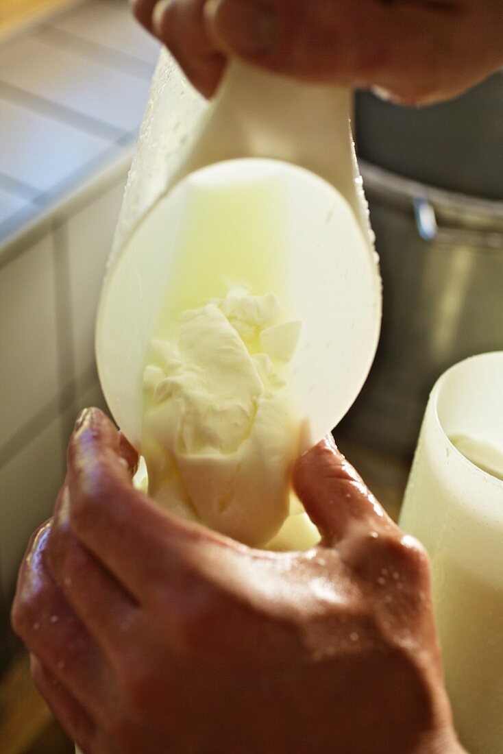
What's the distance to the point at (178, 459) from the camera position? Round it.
Its depth is about 18 inches.
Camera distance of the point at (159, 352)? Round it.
It's 18 inches away.
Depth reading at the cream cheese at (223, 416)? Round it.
It's roughly 18 inches from the lens.
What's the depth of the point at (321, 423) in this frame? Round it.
It's about 18 inches away.
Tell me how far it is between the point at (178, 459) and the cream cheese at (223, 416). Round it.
Best guess: 1 inch.
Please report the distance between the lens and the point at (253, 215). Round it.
Depth: 19 inches.
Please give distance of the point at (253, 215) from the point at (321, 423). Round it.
approx 3 inches
